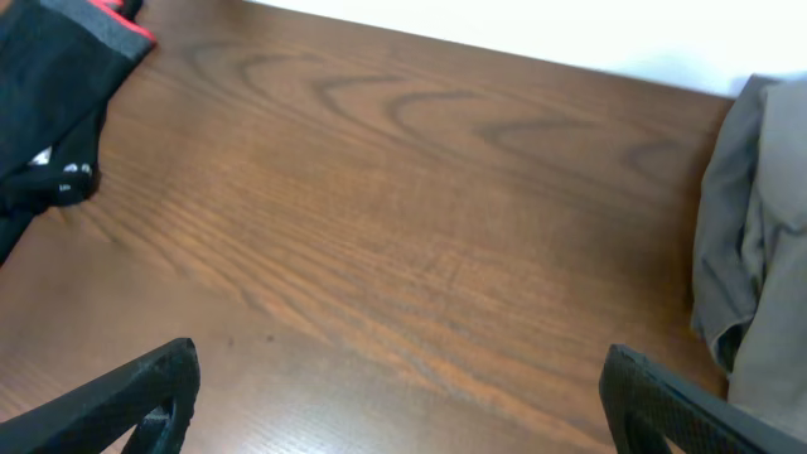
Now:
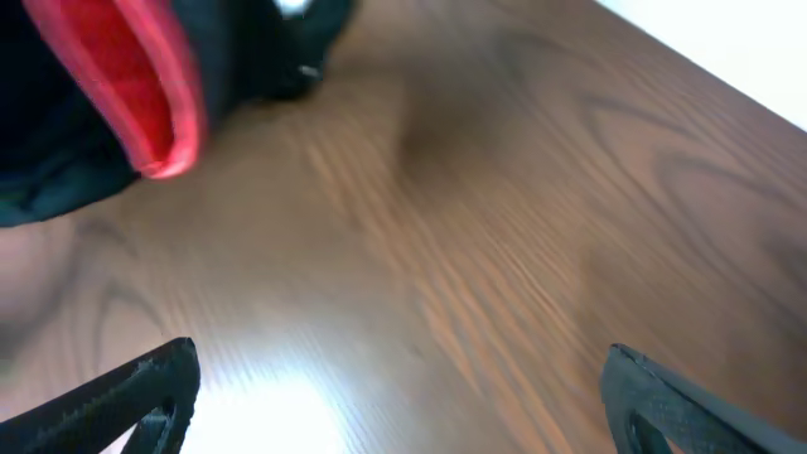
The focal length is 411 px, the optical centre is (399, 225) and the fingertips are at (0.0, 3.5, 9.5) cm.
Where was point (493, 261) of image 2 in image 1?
[300, 240]
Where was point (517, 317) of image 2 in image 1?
[335, 271]
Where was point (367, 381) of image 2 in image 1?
[244, 383]
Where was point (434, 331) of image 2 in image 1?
[276, 315]
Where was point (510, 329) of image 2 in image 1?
[334, 284]
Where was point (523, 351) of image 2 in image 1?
[350, 294]
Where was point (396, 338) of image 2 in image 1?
[250, 338]
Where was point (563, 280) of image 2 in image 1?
[361, 230]
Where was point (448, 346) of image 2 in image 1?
[292, 321]
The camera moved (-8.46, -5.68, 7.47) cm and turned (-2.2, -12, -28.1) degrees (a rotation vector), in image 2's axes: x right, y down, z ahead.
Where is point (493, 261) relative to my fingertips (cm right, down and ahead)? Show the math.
In image 1: (300, 240)
Lens distortion: small
With the camera's turn undone = (300, 240) rotated by (2.2, 12, 28.1) degrees = (393, 198)
Shift in x = 393 - 493 = -100 px
Pixels from centre = 393 - 399 = -6 px
Depth = (focal length × move right - pixels from centre × move ahead) / shift = (411 × (-8.46) - (-6) × 7.47) / (-100) = (-3477.06 - (-44.82)) / (-100) = -3432.24 / (-100) = 34.3 cm
Right of the camera = (x - centre x) × depth / focal length = (493 - 399) × 34.3 / 411 = 7.8 cm
Down from the camera = (y - centre y) × depth / focal length = (261 - 225) × 34.3 / 411 = 3.0 cm
From the fingertips = (right, down, depth) - fingertips = (7.8, 3.0, 34.3) - (0.0, 3.5, 9.5) = (7.8, -0.5, 24.8) cm
Would the fingertips close on that exact spot? no
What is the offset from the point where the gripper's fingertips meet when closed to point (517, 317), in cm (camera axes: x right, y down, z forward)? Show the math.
In image 1: (335, 271)
Lens distortion: small
With the camera's turn undone = (335, 271) rotated by (2.2, 12, 28.1) degrees = (408, 241)
Shift in x = 408 - 517 = -109 px
Pixels from centre = 408 - 399 = 9 px
Depth = (focal length × move right - pixels from centre × move ahead) / shift = (411 × (-8.46) - 9 × 7.47) / (-109) = (-3477.06 - 67.23) / (-109) = -3544.29 / (-109) = 32.5 cm
Right of the camera = (x - centre x) × depth / focal length = (517 - 399) × 32.5 / 411 = 9.3 cm
Down from the camera = (y - centre y) × depth / focal length = (317 - 225) × 32.5 / 411 = 7.3 cm
From the fingertips = (right, down, depth) - fingertips = (9.3, 7.3, 32.5) - (0.0, 3.5, 9.5) = (9.3, 3.8, 23.0) cm
Would the fingertips close on that exact spot? no
